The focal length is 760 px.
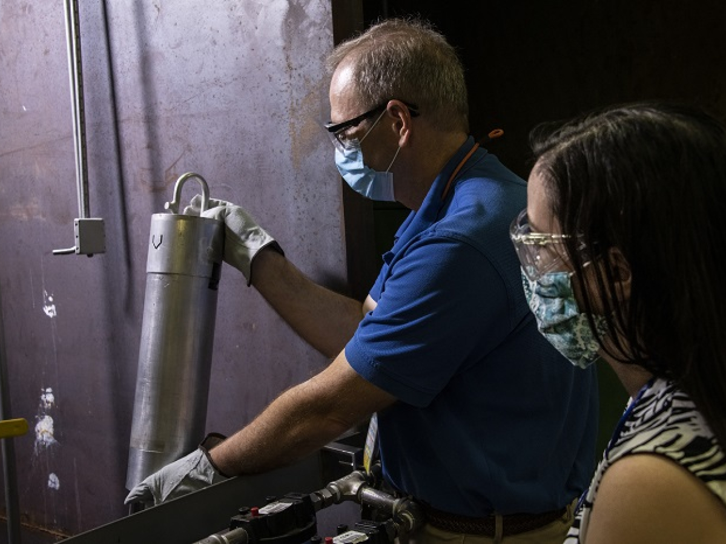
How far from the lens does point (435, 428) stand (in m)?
1.24

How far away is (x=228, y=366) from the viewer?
74.4 inches

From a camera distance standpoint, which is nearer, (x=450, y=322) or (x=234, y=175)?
(x=450, y=322)

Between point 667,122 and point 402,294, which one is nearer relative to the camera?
point 667,122

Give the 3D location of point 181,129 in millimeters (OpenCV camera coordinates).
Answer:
(-452, -356, 1899)

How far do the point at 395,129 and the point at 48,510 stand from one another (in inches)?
65.7

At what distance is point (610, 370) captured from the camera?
206 cm

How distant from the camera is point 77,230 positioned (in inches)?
73.4

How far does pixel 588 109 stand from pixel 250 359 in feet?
5.52

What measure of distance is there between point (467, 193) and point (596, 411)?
1.59 feet

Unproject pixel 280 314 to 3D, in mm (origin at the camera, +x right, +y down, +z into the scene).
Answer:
(-182, 93, 1664)

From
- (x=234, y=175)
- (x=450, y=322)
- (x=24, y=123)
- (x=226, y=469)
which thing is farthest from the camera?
(x=24, y=123)

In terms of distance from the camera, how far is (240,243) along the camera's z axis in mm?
1617

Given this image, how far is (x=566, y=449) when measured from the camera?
1.30m

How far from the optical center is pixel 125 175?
2006 millimetres

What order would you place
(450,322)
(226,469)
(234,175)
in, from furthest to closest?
(234,175) → (226,469) → (450,322)

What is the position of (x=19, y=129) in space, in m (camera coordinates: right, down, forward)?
(-1.01, -0.42, 2.24)

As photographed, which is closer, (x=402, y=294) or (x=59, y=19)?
(x=402, y=294)

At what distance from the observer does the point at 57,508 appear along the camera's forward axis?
2268 mm

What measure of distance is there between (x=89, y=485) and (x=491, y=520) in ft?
4.51

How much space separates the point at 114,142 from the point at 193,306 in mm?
728

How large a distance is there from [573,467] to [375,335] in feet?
1.53

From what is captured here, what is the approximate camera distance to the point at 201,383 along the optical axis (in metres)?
1.55
